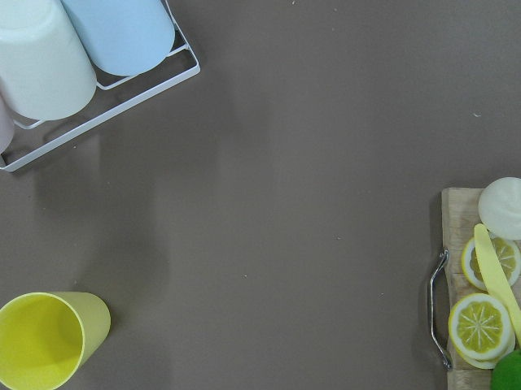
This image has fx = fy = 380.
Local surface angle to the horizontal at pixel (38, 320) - 78°
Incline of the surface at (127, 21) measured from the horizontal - 68°
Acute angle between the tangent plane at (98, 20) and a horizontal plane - 69°
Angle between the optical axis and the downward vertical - 8°
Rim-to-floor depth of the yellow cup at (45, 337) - 7.9 cm
